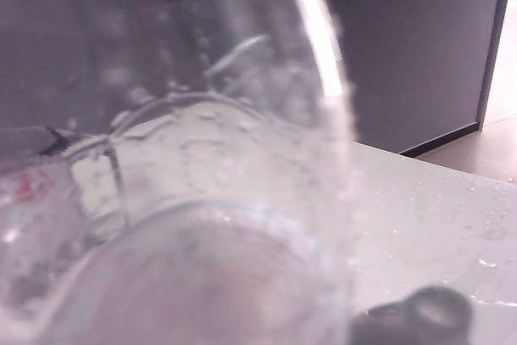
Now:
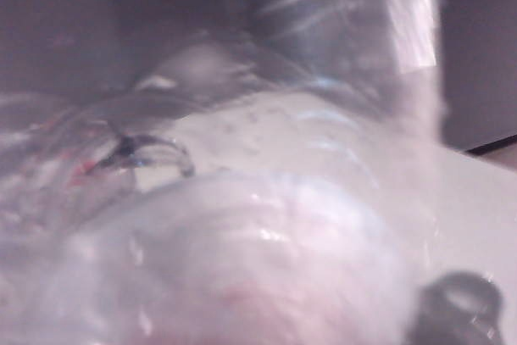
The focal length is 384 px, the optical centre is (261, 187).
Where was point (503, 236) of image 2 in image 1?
[380, 207]
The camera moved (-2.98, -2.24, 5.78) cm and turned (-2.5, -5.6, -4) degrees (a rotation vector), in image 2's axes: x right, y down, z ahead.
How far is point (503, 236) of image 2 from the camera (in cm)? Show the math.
Match in image 1: (380, 207)
Lens distortion: small
Corrected for the turn = (380, 207) rotated by (2.5, 5.6, 4) degrees = (421, 201)
Parallax in x = 421 − 503 = -82 px
Pixels from centre = 421 − 261 = 160 px
Depth = (focal length × move right − pixels from centre × move ahead) ÷ parallax = (384 × (-2.98) − 160 × 5.78) ÷ (-82) = (-1144.32 − 924.8) ÷ (-82) = -2069.12 ÷ (-82) = 25.2 cm
